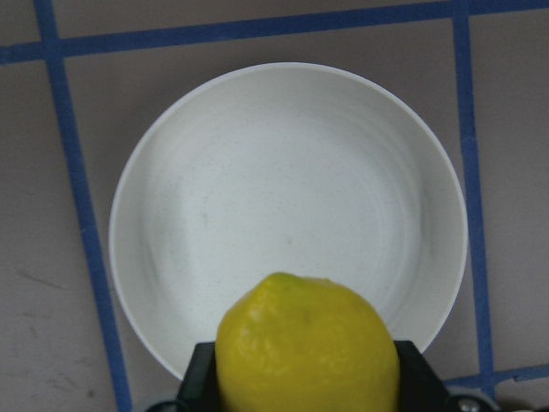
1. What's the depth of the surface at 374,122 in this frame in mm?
roughly 245 mm
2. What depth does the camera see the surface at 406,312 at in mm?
roughly 266 mm
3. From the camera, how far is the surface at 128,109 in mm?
roughly 246 mm
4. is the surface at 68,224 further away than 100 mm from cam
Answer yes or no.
yes
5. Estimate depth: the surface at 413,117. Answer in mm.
roughly 233 mm
